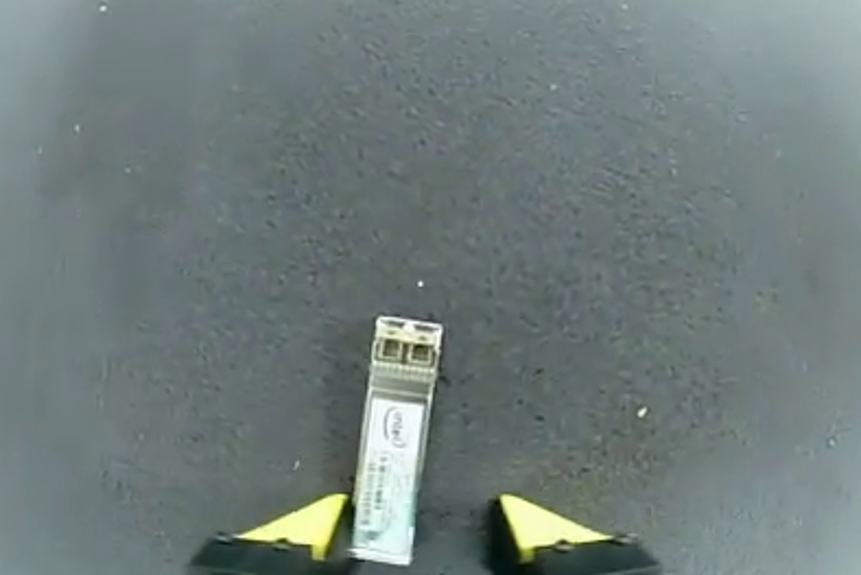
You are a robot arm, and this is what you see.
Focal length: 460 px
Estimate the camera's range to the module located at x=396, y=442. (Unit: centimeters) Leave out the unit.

9.5

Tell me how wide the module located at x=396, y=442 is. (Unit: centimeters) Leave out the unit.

1.3

